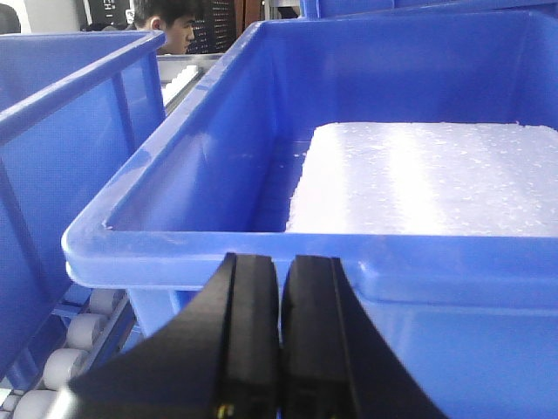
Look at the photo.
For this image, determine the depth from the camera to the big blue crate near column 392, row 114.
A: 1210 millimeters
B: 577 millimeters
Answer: B: 577 millimeters
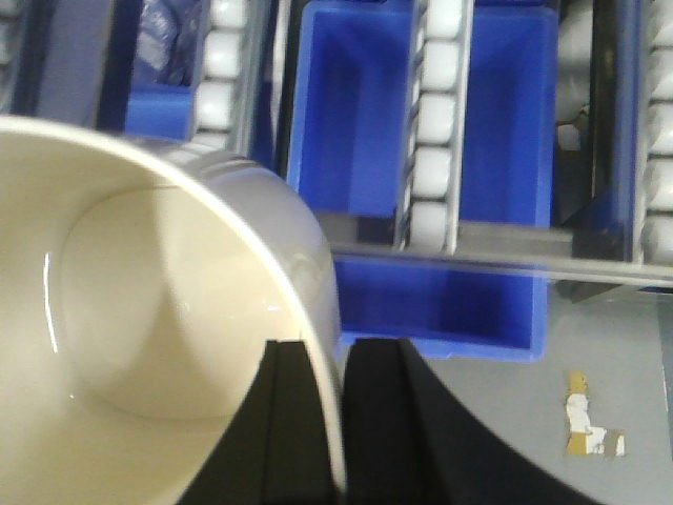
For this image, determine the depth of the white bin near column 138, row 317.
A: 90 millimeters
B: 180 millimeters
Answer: B: 180 millimeters
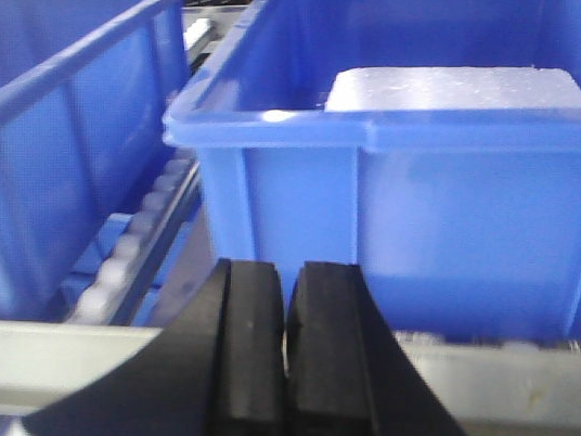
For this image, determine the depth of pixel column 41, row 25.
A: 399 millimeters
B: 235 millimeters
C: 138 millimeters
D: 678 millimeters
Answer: D: 678 millimeters
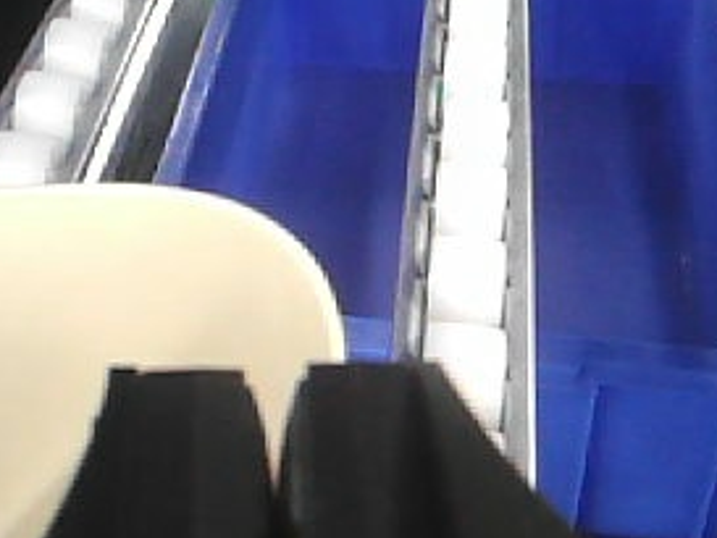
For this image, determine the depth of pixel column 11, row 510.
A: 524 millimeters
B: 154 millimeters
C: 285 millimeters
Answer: C: 285 millimeters
